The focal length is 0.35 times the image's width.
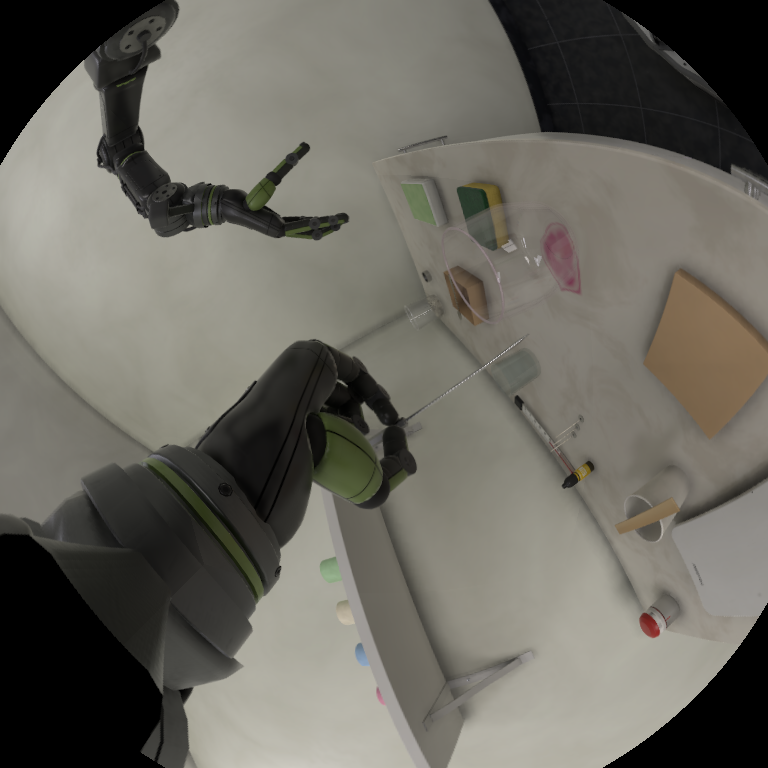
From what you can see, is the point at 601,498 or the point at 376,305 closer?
the point at 601,498

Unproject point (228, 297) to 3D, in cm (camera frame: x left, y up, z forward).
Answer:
(55.6, 30.9, 80.6)

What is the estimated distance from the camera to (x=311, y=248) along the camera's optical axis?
31.43 inches

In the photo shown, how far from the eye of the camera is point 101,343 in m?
0.66

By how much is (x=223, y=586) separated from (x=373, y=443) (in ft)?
0.48

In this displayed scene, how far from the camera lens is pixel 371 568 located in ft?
1.29

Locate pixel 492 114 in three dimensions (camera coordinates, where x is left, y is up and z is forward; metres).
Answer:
(-0.405, 1.007, 0.565)

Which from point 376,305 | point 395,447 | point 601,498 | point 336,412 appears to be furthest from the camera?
point 376,305

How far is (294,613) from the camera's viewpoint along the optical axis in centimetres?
49.9

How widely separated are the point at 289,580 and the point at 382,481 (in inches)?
28.35

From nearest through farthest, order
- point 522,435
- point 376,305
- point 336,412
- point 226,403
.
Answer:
point 336,412 < point 522,435 < point 376,305 < point 226,403

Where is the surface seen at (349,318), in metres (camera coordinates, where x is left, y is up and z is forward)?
(0.137, 0.260, 1.028)

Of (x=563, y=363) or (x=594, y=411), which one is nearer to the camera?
(x=594, y=411)

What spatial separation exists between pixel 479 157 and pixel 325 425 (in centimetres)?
38.0

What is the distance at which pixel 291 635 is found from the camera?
455 millimetres

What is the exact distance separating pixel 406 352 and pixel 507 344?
1.494 feet

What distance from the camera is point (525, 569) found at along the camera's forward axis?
16.02 inches

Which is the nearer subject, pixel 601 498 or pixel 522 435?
pixel 601 498

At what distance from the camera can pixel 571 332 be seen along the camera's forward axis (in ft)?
0.97

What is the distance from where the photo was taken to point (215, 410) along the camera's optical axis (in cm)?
110.2

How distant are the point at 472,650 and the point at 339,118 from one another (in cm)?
141.3

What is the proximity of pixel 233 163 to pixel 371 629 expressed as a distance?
113.7 cm

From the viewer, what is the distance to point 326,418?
0.10 m
